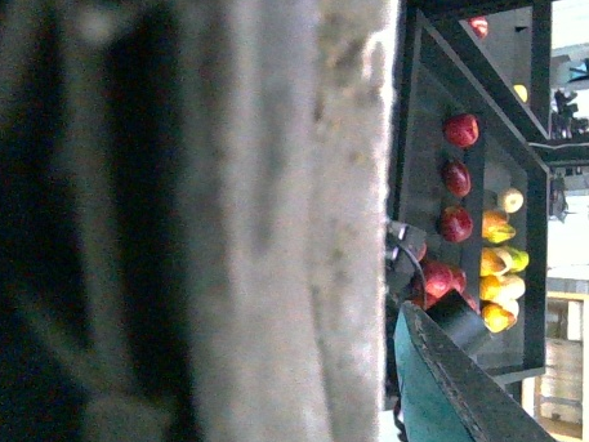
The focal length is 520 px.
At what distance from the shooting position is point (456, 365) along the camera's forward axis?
0.08 m

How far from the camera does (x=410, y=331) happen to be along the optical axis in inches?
3.49

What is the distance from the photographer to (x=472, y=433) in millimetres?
68

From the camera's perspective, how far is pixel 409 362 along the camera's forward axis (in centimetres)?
8.7

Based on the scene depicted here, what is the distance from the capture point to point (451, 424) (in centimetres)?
7.4

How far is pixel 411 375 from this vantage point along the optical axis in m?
0.09
